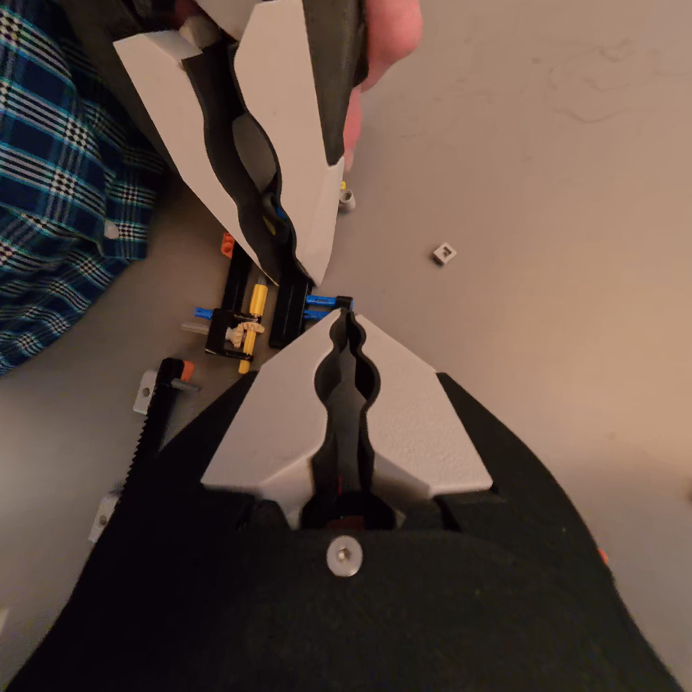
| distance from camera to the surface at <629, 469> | 129 millimeters. |
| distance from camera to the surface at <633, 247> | 142 millimeters. |
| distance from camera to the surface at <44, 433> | 192 millimeters. |
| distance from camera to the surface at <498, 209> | 158 millimeters. |
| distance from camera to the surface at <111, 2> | 92 millimeters. |
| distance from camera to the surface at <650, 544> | 124 millimeters. |
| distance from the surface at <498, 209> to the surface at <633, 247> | 63 millimeters. |
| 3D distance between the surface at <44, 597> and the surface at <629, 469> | 305 millimeters. |
